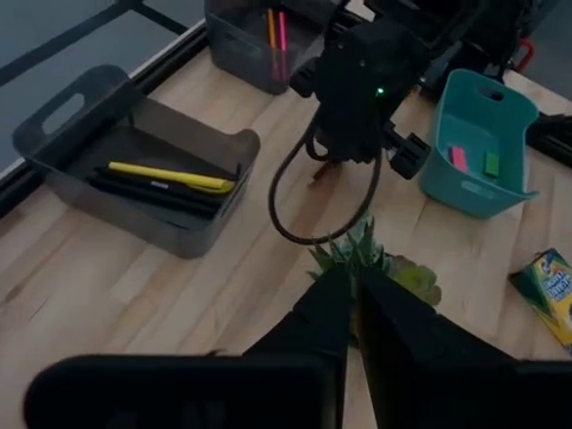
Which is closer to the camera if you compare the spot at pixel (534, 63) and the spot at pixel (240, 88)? the spot at pixel (240, 88)
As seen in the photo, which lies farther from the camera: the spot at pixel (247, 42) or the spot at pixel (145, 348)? the spot at pixel (247, 42)
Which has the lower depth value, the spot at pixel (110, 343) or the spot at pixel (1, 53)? the spot at pixel (110, 343)
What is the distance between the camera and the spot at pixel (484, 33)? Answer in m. 0.51 m
